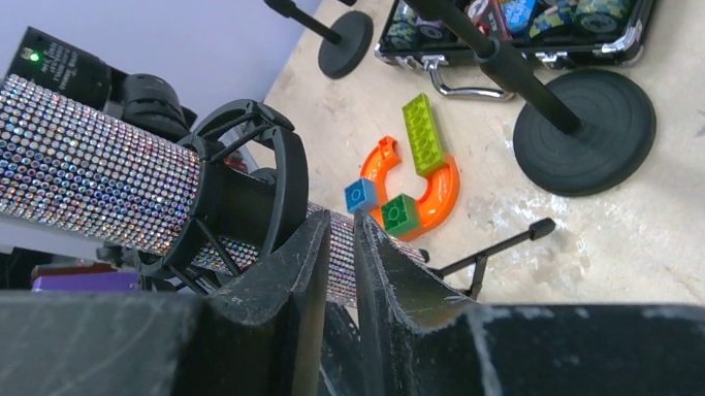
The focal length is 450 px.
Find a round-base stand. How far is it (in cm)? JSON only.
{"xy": [578, 162], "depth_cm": 35.4}
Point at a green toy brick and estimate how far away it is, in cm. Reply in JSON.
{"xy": [423, 136], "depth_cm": 47.9}
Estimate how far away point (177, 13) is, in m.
0.755
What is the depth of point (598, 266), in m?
0.334
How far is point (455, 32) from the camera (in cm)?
26.6
